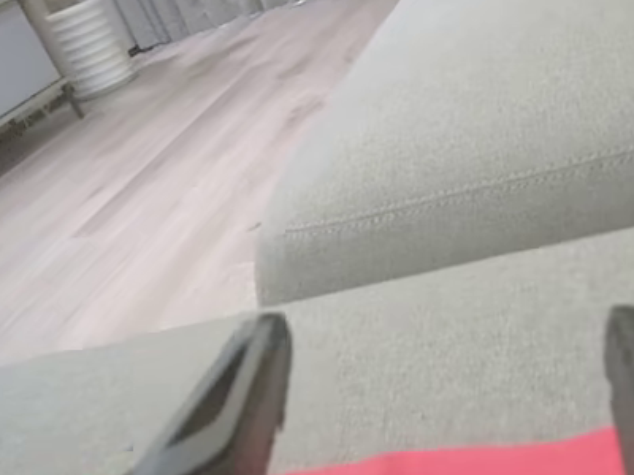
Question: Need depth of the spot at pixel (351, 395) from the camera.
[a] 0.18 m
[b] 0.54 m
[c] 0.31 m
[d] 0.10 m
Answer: c

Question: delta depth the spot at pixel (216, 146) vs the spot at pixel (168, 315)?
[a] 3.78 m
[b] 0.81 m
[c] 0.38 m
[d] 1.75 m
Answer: b

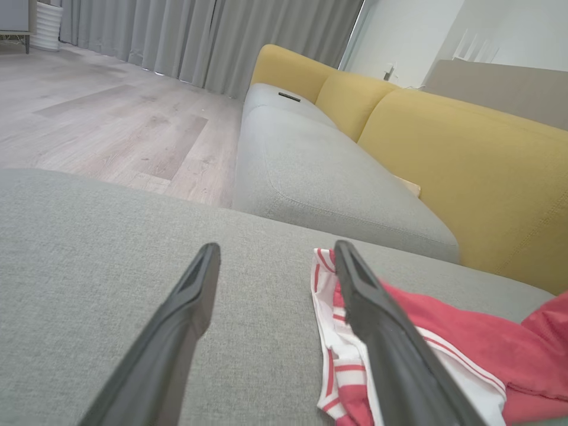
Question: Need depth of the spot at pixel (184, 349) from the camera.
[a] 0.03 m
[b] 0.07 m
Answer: b

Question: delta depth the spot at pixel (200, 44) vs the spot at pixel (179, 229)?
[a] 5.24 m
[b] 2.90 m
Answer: b

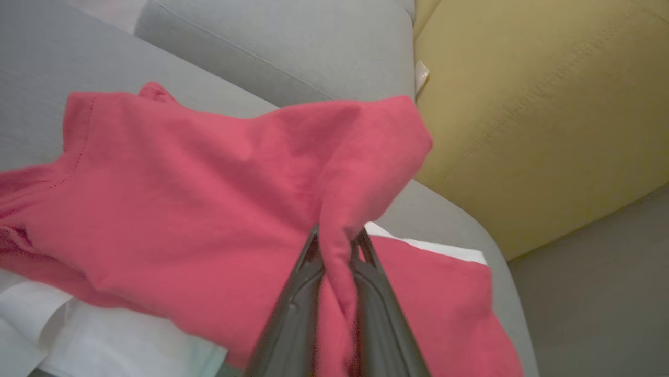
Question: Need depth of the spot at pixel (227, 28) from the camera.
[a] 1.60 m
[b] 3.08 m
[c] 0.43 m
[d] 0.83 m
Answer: c

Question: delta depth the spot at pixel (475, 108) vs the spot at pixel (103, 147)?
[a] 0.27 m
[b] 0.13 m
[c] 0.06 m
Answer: a

